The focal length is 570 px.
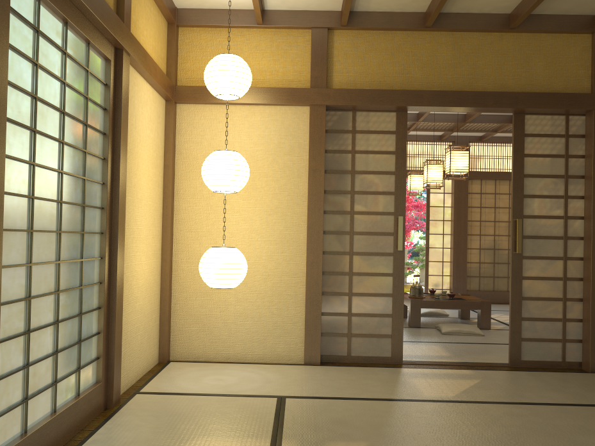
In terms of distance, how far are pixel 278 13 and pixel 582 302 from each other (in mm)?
3659

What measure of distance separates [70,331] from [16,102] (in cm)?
123

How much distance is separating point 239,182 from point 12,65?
2.00 m

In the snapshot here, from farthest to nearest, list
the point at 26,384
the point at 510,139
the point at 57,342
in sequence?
the point at 510,139 > the point at 57,342 > the point at 26,384

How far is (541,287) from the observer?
502 cm

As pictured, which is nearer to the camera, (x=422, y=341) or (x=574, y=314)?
(x=574, y=314)

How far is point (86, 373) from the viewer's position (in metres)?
3.22

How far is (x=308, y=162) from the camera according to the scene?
494cm

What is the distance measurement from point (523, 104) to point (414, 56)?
102 centimetres

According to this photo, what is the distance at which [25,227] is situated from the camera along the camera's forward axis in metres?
2.47

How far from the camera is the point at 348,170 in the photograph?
199 inches

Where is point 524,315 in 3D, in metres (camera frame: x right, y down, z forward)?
(2.00, 0.82, 5.01)

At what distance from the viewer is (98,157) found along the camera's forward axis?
3353 mm

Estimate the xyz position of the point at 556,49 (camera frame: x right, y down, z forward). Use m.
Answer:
(2.24, -1.50, 4.95)

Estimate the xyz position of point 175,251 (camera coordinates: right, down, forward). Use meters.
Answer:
(-1.06, 0.25, 4.92)

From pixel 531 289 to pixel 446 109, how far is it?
1.75 meters

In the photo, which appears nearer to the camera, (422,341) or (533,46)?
(533,46)

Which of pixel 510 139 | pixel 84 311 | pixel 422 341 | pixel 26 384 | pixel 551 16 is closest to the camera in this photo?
pixel 26 384

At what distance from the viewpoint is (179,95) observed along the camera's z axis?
4.89 m

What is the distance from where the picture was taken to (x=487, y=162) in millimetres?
10291

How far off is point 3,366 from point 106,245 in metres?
1.21

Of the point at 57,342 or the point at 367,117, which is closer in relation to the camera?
the point at 57,342

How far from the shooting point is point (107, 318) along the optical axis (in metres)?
3.46
